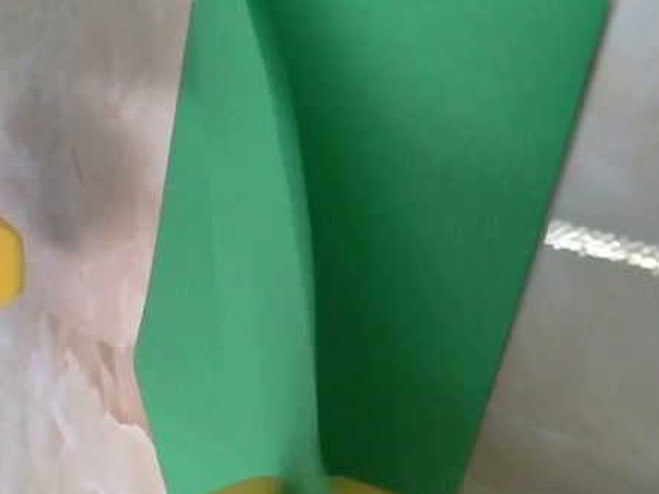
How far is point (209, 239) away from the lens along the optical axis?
0.433ft

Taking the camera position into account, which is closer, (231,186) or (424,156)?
(424,156)

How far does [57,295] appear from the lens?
0.188m

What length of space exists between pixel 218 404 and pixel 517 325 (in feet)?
0.233

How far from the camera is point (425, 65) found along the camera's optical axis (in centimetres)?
9.5

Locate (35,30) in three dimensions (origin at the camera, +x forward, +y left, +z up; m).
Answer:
(0.196, 0.099, 0.073)

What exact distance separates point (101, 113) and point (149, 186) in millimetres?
34

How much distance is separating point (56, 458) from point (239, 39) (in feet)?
0.499

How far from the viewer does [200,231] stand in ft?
0.441

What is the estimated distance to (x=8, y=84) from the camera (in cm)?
21.3

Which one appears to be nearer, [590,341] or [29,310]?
[590,341]

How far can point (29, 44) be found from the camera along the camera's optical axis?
0.657 ft

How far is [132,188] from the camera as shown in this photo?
156 mm

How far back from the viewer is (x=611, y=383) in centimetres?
7.9

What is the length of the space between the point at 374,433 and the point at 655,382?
0.045m

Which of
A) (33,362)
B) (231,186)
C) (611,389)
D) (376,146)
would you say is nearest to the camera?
(611,389)

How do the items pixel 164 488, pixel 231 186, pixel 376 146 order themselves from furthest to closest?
1. pixel 164 488
2. pixel 231 186
3. pixel 376 146

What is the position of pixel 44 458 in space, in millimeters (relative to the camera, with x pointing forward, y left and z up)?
(196, 100, -74)

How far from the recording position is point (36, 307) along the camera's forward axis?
0.199 m

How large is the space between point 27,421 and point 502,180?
193 mm

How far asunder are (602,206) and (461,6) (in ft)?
0.120

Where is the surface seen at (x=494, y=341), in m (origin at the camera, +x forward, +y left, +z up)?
(0.089, -0.025, -0.014)

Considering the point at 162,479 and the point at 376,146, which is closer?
the point at 376,146
